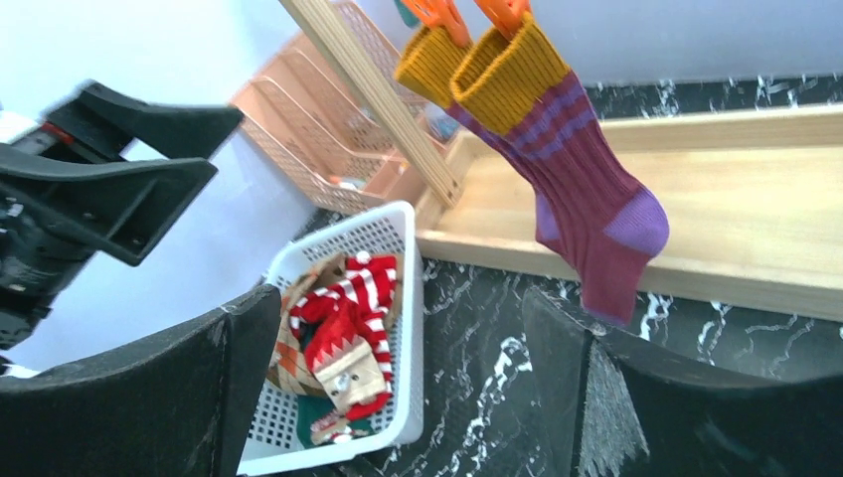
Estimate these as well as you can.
Need the left-right offset of the sock at (601, 219) wrt the fingertips. right: 144mm
In the direction the fingers point, how far is the sock at (601, 219) ahead of the jaws? 136mm
